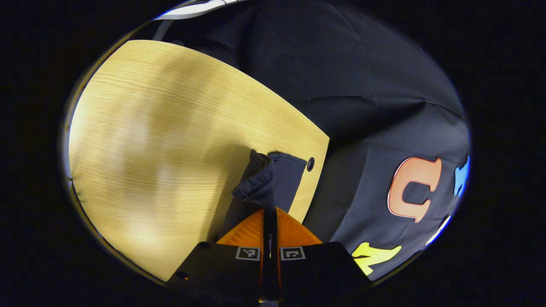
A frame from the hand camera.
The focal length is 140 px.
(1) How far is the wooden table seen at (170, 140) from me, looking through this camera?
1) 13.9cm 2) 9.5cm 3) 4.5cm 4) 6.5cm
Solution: 1)
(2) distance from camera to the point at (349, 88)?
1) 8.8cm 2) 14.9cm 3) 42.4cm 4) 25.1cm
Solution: 3)
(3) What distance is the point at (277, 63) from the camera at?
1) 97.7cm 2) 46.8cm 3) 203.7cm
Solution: 2)
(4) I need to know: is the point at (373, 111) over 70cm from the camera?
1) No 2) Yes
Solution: 1)
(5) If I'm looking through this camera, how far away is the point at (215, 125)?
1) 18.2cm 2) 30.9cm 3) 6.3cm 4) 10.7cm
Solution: 1)
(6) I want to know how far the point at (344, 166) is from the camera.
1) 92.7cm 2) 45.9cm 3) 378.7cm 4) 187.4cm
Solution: 2)
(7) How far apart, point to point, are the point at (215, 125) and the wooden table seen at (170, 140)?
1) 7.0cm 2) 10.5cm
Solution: 1)
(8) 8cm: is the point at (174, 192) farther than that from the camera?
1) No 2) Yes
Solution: 2)
